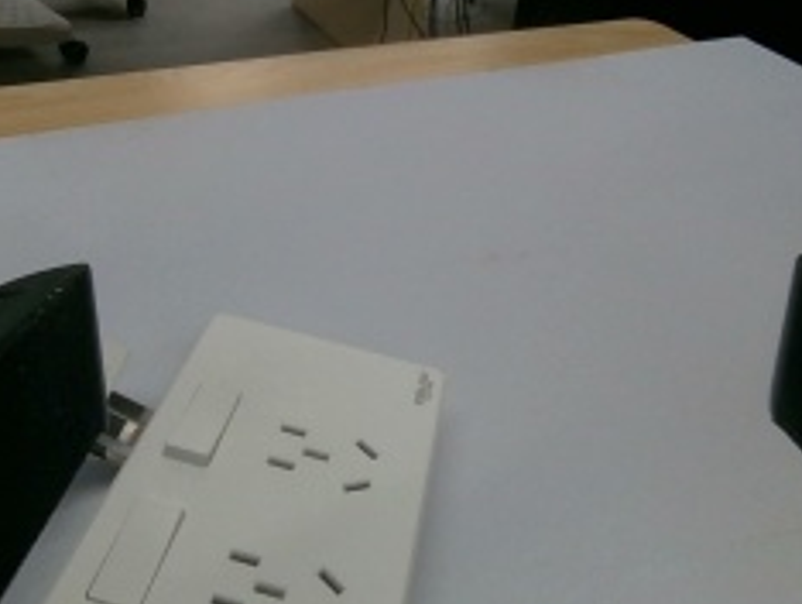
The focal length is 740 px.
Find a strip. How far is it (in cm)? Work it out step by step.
Pixel: (258, 513)
Edges: (113, 484), (414, 551)
Apparent span = sqrt((414 - 113)^2 + (551 - 484)^2) = 308 px
Actual span: about 8.5 cm
Depth = focal length * actual span / apparent span = 740 * 8.5 / 308 = 20.4 cm
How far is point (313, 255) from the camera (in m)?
0.336
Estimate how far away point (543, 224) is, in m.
0.381
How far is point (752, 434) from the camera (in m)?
0.285
